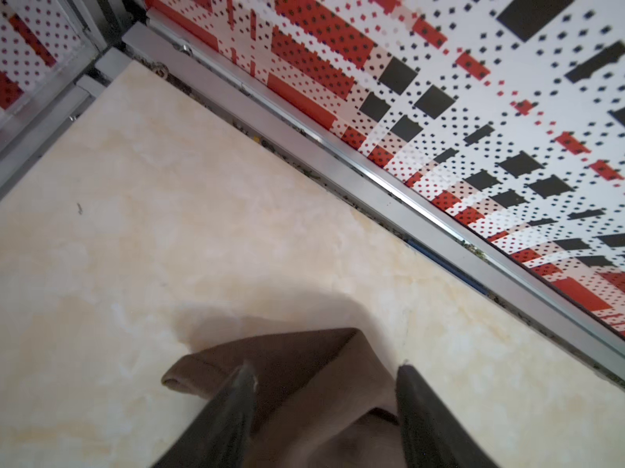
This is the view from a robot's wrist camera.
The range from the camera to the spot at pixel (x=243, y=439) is 9.0 centimetres.
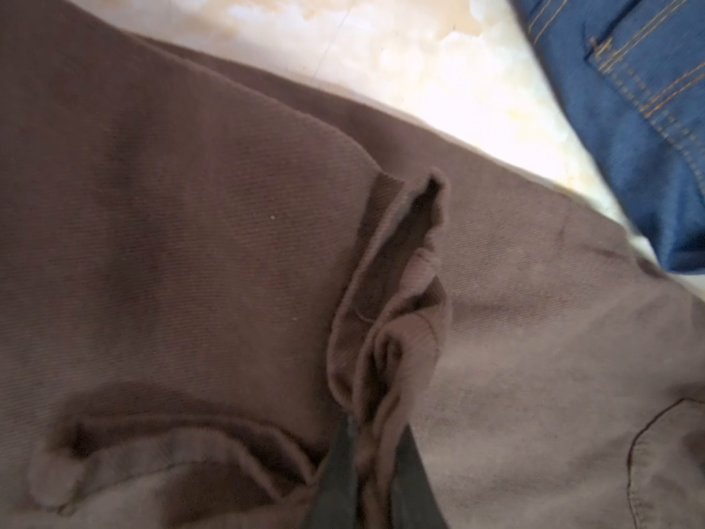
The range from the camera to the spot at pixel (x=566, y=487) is 17.1 centimetres.
